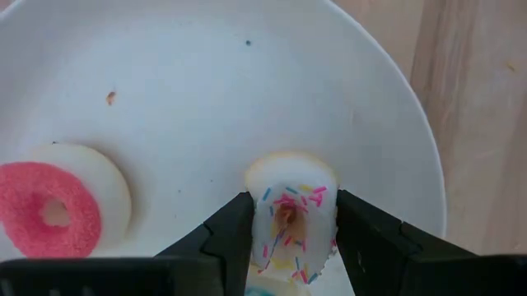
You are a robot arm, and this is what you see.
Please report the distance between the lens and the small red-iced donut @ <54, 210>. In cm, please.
about 10.5 centimetres

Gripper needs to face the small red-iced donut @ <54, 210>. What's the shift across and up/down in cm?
left by 9.4 centimetres / down by 0.3 centimetres

